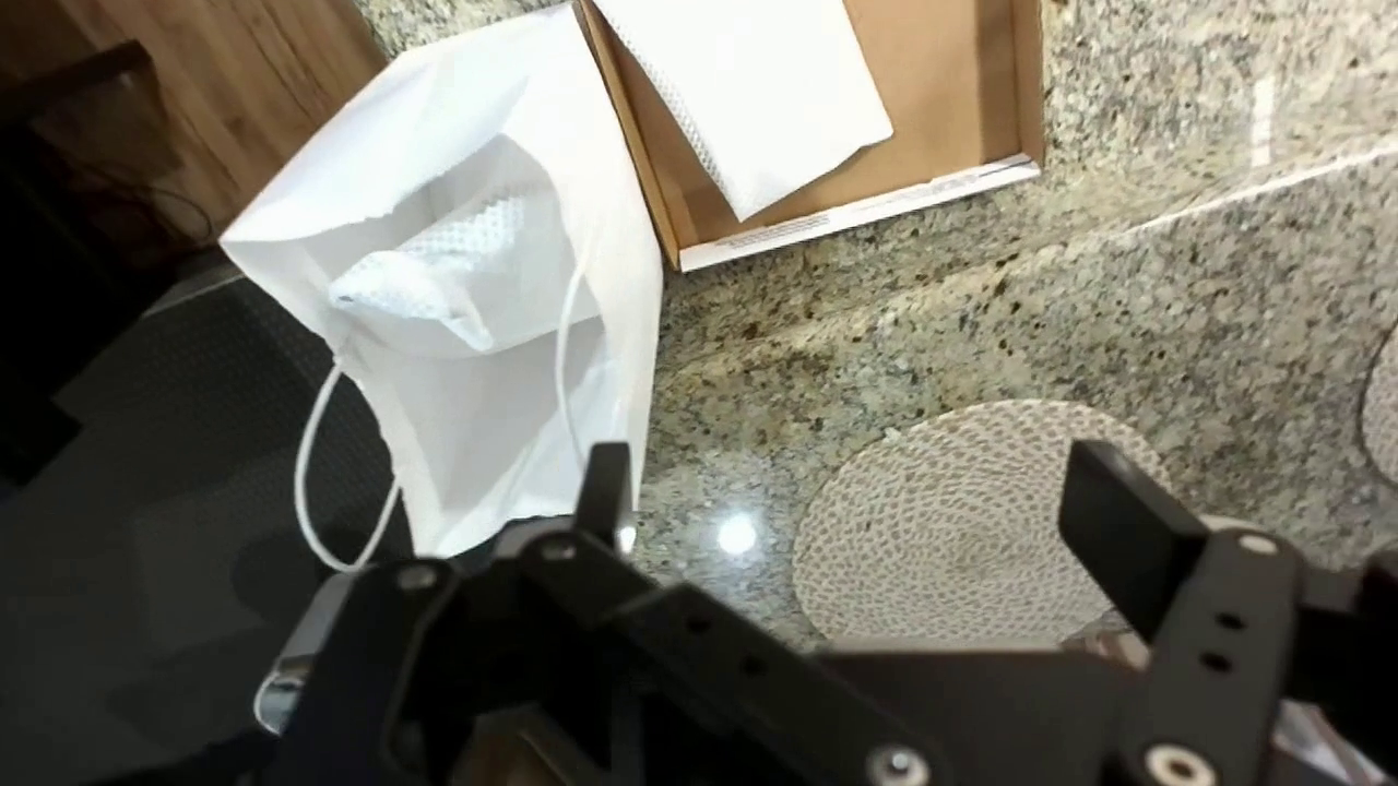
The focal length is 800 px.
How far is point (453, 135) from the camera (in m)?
0.396
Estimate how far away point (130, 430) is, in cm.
170.5
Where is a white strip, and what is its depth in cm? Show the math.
Pixel: (1011, 170)
Edge pixels: (680, 262), (1034, 163)
Apparent span = sqrt((1034 - 680)^2 + (262 - 163)^2) = 368 px
Actual span: about 31.5 cm
Distance = focal length * actual span / apparent span = 800 * 31.5 / 368 = 68.5 cm
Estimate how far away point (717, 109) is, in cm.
63.2
